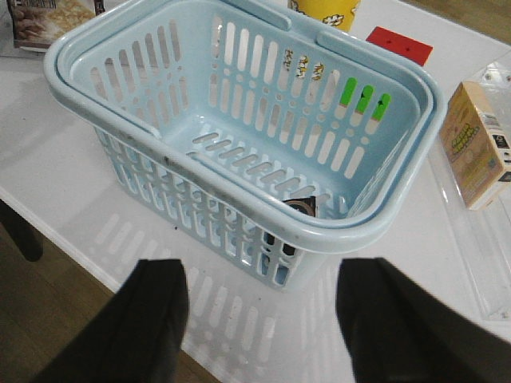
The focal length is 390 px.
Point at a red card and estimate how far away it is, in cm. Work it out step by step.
Position in the image: (399, 44)
Opposite edges: (373, 31), (428, 56)
Apparent size = √((428 − 373)² + (56 − 31)²) = 60 px
Actual size ≈ 8.5 cm
Depth = focal length × actual size / apparent size = 390 × 8.5 / 60 = 55.2 cm
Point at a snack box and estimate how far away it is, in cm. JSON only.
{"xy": [475, 144], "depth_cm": 49.2}
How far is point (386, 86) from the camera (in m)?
0.38
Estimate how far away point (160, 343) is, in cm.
8.2
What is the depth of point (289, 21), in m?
0.40
